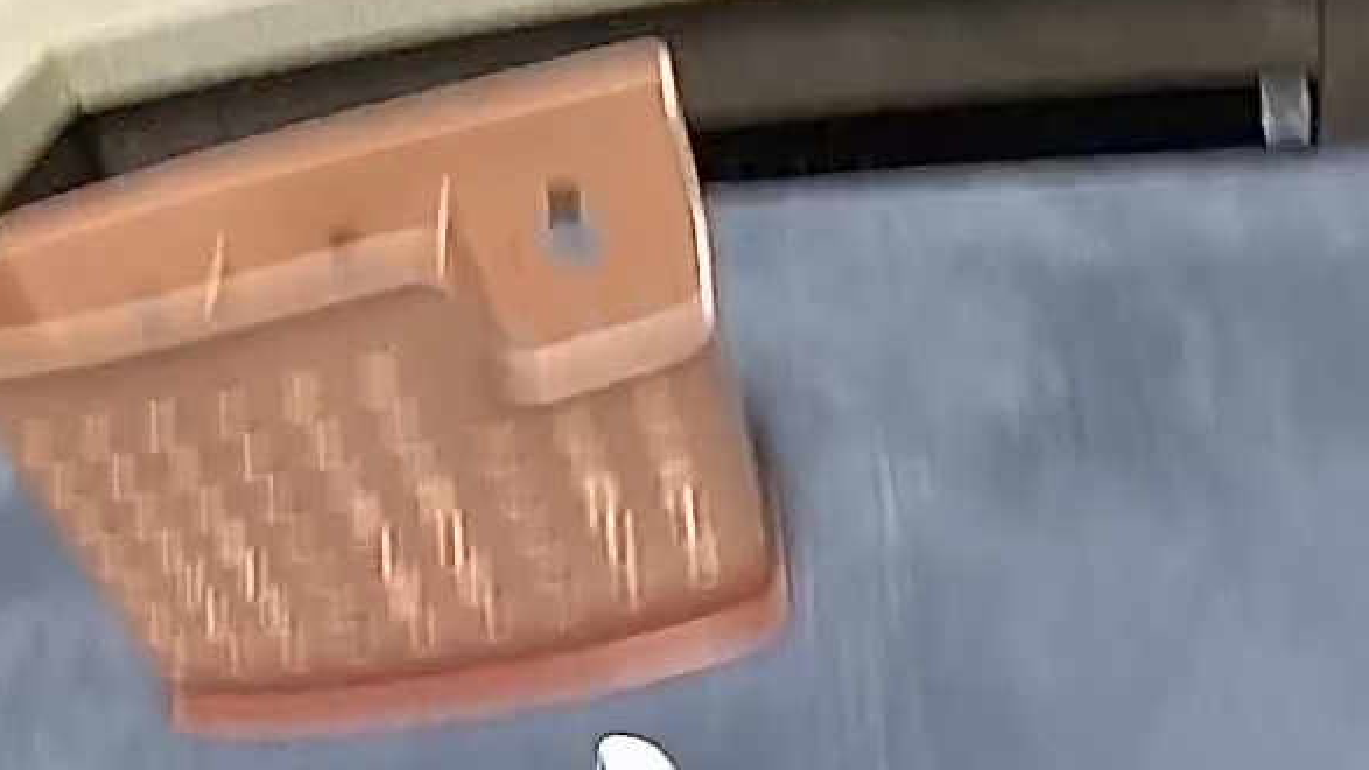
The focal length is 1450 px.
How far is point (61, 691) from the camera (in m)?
0.443
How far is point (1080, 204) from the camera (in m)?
0.498
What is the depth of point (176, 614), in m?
0.385
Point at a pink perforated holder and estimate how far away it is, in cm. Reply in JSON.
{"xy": [381, 400], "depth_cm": 32.6}
